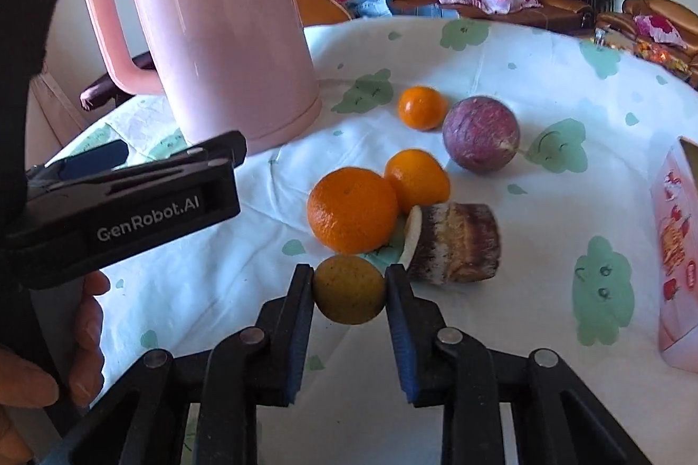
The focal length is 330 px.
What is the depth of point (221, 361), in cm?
6.6
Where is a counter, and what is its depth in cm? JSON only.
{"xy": [528, 249], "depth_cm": 15.5}
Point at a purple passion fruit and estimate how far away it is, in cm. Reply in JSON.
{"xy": [481, 134], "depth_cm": 17.9}
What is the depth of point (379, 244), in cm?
16.1
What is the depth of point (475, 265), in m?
0.127
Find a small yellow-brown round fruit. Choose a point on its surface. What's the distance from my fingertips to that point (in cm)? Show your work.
Where the fingertips would meet: at (349, 279), depth ≈ 12.9 cm
Small yellow-brown round fruit: at (349, 290), depth ≈ 10.6 cm
Forward = object depth - fingertip depth = 10.6 - 12.9 = -2.3 cm
Right of the fingertips ≈ 0.0 cm
Down from the fingertips ≈ -0.3 cm
Distance = √(forward² + right² + down²) = √((-2.3)² + 0.0² + (-0.3)²) = 2.3 cm
